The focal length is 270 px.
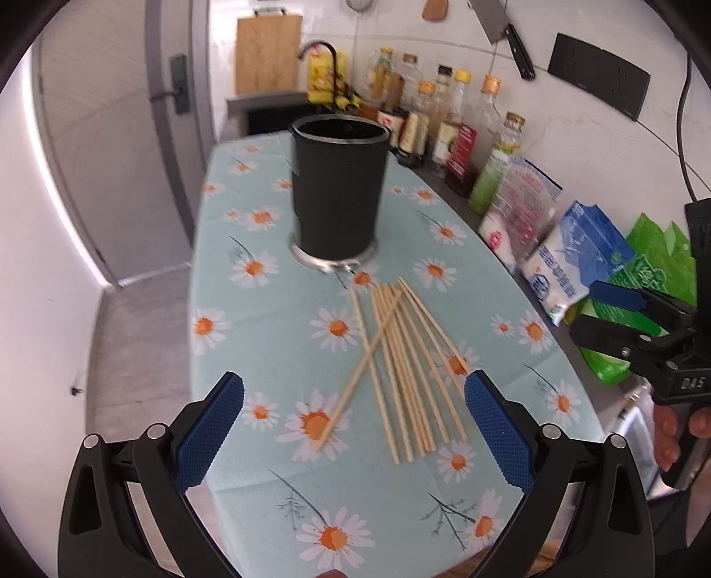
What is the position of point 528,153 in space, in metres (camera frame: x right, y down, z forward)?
(0.303, -0.255, 0.368)

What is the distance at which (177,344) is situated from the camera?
1149 mm

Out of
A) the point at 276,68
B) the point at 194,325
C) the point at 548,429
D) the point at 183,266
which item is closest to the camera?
the point at 548,429

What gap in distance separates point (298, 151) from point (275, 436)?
26.5cm

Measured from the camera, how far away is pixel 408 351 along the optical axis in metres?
0.278

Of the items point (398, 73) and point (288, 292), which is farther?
point (398, 73)

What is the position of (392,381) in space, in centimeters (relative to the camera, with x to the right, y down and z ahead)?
(3.3, 8.1, 25.5)

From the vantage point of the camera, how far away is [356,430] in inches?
8.80

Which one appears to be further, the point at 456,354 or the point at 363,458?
the point at 456,354

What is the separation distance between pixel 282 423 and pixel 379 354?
117mm

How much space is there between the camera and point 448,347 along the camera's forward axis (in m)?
0.286

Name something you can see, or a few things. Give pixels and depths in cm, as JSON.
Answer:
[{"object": "black cylindrical utensil holder", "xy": [339, 189], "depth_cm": 25.6}, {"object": "daisy-print tablecloth", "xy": [276, 320], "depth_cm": 28.5}]

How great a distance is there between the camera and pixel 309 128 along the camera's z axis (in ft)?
0.870

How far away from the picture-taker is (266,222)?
0.385 meters

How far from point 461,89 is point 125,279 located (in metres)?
1.904

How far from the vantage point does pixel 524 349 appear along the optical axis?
0.960 feet

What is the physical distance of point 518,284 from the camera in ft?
1.186

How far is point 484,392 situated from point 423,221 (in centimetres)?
37.5
